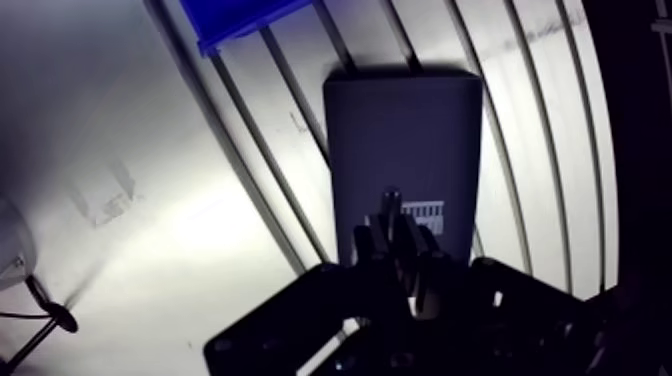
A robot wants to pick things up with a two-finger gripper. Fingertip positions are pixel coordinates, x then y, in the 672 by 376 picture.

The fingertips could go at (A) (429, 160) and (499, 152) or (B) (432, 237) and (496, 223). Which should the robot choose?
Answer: A

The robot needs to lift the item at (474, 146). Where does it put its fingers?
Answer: [[447, 139], [493, 139]]

